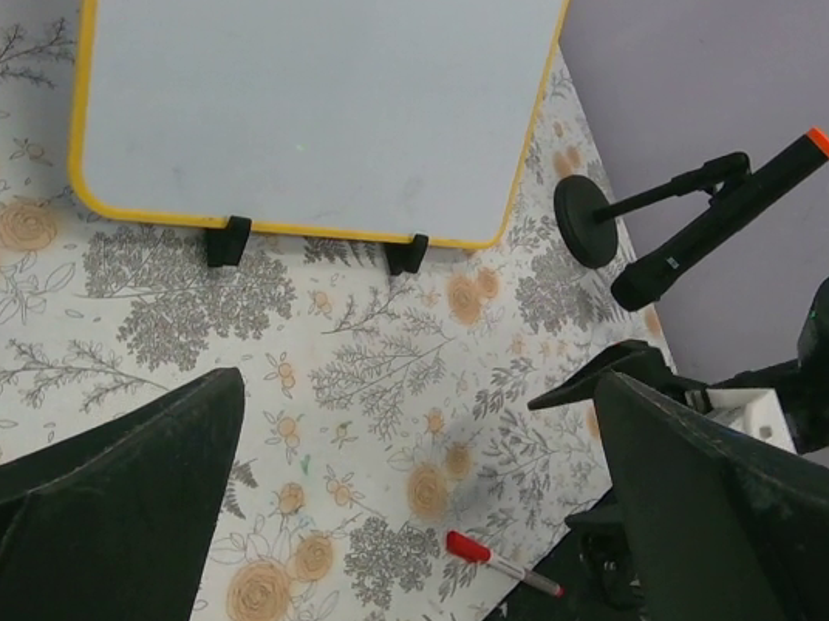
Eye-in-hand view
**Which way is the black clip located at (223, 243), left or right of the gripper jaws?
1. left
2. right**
1. left

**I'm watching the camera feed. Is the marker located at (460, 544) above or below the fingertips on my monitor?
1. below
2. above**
1. below

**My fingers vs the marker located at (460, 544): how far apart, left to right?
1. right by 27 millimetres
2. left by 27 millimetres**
1. right by 27 millimetres

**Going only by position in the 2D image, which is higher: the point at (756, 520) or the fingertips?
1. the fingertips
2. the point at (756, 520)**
1. the fingertips

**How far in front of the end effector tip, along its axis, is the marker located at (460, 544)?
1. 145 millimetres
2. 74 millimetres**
2. 74 millimetres

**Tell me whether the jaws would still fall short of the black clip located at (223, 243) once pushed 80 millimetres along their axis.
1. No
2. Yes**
2. Yes

